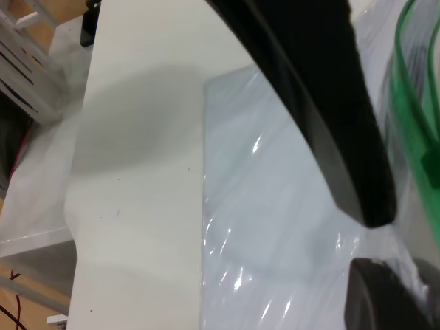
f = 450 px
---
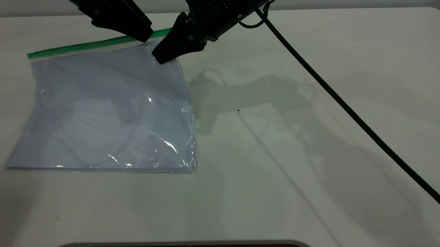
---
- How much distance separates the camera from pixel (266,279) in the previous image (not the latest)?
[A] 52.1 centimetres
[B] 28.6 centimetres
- B
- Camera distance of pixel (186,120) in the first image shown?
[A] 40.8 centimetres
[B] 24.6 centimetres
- A
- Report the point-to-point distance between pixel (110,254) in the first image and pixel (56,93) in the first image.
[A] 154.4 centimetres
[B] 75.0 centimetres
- B
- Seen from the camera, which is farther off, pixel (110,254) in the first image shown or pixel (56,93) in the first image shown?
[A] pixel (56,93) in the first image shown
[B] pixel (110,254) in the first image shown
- A
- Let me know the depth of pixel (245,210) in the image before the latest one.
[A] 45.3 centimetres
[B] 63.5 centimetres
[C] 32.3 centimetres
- C
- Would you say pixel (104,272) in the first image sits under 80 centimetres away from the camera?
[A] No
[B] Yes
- B
